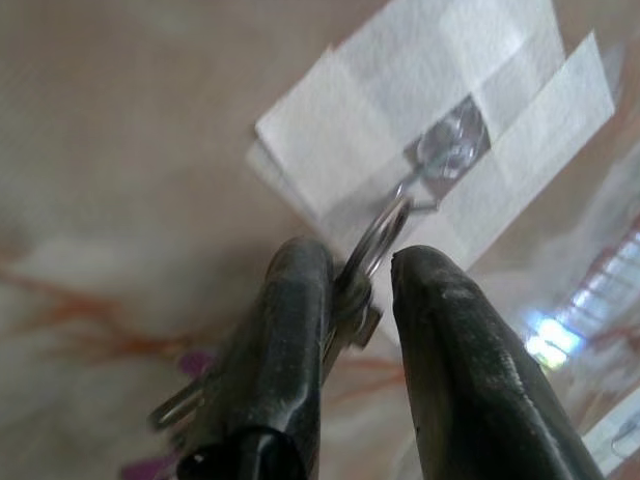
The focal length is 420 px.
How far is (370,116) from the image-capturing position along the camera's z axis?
11.6 cm

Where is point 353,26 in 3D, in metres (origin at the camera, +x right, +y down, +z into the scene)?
(0.008, -0.053, 0.103)

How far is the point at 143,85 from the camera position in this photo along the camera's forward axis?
0.300ft

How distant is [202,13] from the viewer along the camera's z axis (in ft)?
0.29

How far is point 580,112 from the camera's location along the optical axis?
0.475ft

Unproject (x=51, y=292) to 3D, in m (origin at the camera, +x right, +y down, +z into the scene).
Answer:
(-0.068, 0.013, 0.106)

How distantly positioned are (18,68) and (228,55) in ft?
0.14

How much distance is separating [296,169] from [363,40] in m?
0.04

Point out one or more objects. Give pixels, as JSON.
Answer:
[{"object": "key ring", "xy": [382, 233]}]

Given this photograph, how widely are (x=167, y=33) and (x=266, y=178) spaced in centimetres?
4.0

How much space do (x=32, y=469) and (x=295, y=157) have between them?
125mm

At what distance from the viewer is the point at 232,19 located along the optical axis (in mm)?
92

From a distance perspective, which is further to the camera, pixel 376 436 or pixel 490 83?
pixel 376 436

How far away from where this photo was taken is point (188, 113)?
0.320 feet

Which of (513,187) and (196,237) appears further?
(513,187)

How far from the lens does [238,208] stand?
113 mm

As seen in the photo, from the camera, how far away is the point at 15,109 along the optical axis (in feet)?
0.28

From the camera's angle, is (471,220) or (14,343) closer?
(14,343)
